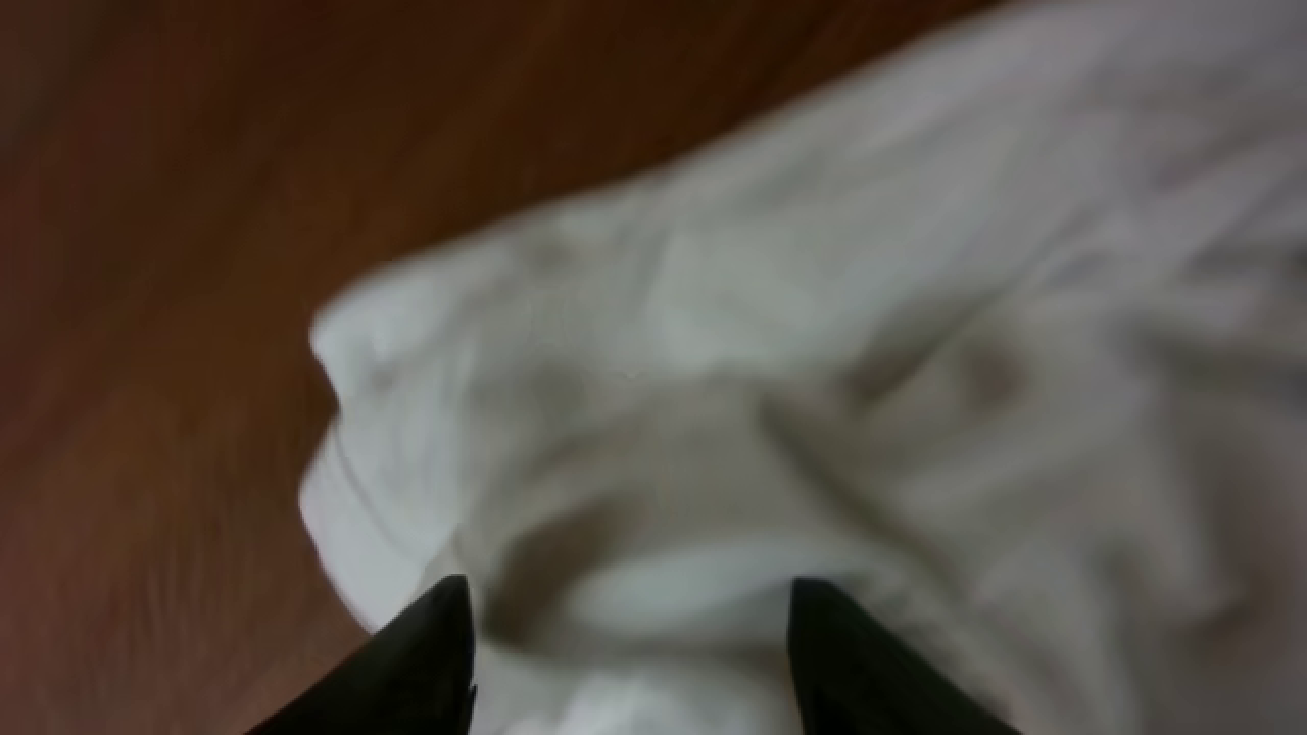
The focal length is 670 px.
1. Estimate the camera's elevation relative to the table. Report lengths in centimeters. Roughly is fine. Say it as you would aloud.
thirteen centimetres
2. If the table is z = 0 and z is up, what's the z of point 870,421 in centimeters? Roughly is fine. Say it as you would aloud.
zero centimetres
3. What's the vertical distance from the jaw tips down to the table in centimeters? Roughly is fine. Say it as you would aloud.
four centimetres
